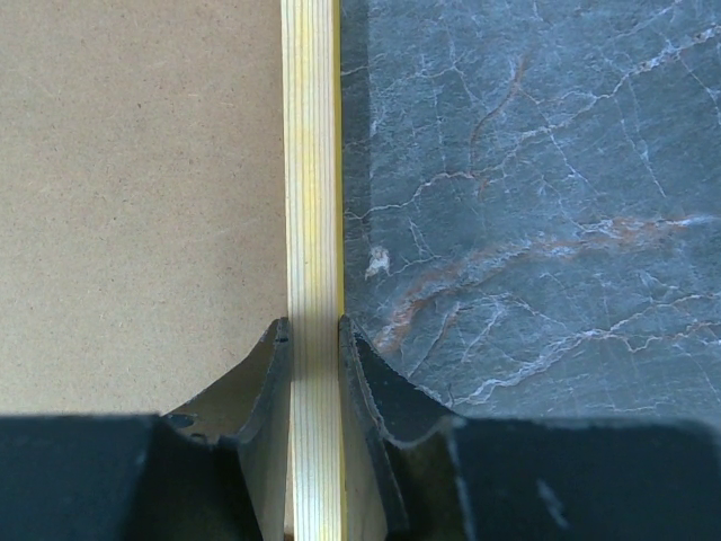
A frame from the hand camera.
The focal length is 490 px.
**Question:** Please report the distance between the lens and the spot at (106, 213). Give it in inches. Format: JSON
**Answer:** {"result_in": 6.4}

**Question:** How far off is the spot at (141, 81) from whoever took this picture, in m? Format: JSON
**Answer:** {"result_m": 0.159}

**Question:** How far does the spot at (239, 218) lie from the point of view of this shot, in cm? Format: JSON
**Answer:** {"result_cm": 16.1}

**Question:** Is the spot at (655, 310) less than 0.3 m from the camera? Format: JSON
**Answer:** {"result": true}

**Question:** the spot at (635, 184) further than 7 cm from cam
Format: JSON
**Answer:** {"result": true}

